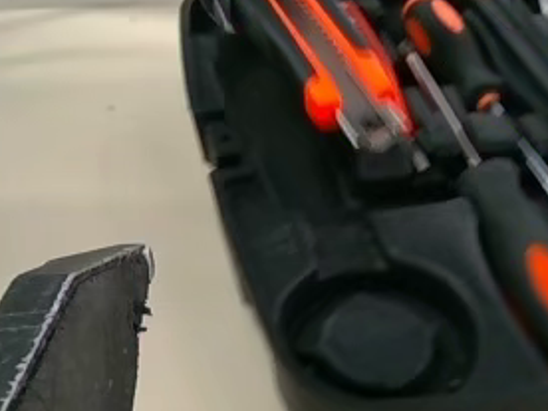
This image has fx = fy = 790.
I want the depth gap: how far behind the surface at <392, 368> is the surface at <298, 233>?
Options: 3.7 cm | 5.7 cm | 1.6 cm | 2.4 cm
3.7 cm
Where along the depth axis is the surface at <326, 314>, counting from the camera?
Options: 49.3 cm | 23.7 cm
23.7 cm
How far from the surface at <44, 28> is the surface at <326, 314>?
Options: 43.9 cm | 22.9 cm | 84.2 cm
22.9 cm
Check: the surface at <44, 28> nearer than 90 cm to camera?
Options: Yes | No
Yes
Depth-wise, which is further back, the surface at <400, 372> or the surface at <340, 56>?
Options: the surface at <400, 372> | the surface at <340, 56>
the surface at <340, 56>
